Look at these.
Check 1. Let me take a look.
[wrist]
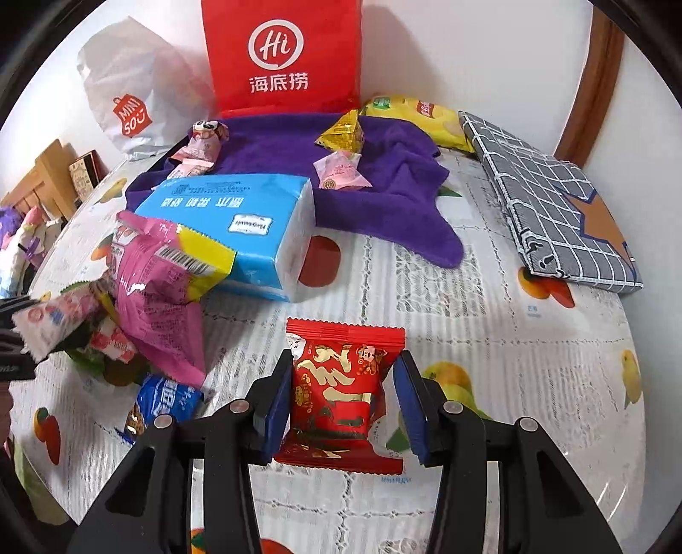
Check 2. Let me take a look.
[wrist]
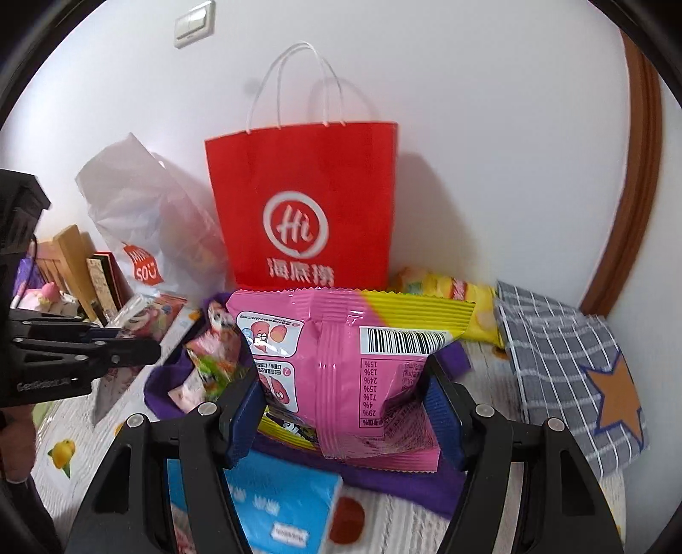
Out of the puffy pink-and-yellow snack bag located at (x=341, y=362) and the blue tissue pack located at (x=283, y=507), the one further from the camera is the blue tissue pack.
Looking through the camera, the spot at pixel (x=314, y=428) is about 3.7 inches away.
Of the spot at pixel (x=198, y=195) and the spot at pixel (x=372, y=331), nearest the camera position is the spot at pixel (x=372, y=331).
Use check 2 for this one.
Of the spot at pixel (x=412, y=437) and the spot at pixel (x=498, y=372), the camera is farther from the spot at pixel (x=498, y=372).
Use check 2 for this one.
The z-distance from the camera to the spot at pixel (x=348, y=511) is 7.1 inches.
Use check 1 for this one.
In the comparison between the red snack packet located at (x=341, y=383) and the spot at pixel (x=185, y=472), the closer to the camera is the spot at pixel (x=185, y=472).
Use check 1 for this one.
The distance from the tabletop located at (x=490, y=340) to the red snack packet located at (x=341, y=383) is 5.2 inches.
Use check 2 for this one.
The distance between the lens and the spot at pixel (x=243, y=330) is 3.8 inches.
